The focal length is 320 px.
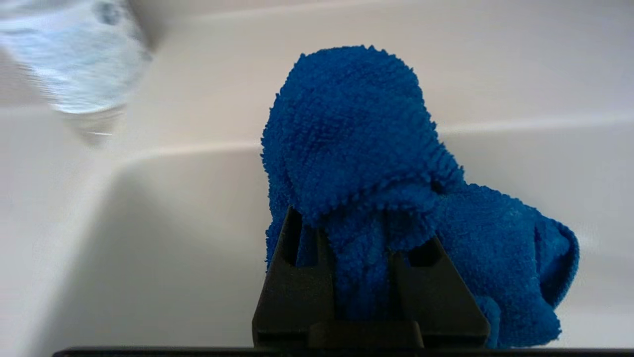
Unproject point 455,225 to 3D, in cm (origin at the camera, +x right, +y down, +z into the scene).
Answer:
(5.3, 1.6, 12.1)

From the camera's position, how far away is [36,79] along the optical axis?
0.247 metres

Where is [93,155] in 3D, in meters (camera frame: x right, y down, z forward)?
(-0.161, -0.020, 0.230)

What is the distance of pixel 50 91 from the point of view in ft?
0.837

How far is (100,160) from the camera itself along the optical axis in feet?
0.739

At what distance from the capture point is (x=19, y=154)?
9.79 inches

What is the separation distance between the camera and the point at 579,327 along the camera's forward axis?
17.0 centimetres

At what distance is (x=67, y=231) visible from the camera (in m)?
0.196

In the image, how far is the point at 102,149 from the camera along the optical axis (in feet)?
0.755

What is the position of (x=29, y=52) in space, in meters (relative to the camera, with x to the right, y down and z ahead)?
(-0.202, -0.092, 0.224)

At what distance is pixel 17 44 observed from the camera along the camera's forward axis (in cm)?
22.3

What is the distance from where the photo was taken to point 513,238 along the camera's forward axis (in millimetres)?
121
